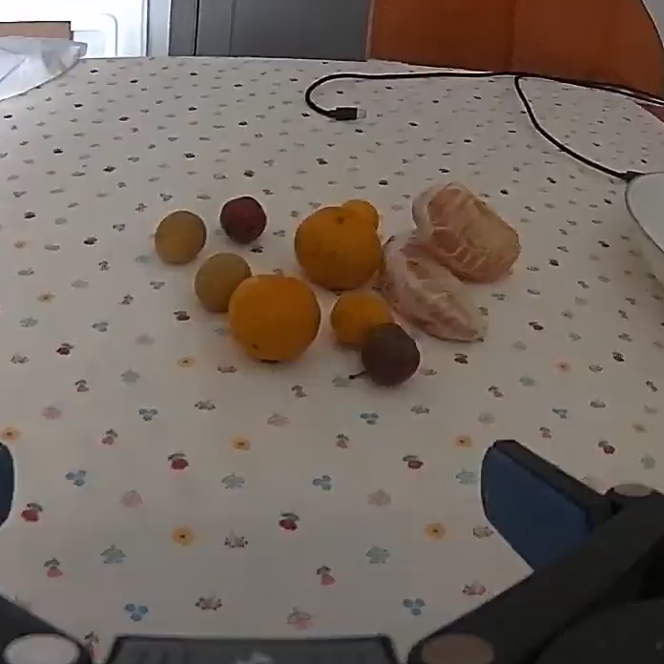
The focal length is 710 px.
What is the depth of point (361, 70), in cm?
67.0
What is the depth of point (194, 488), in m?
0.24
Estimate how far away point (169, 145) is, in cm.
47.9
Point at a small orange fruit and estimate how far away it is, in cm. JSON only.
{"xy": [357, 314], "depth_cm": 30.8}
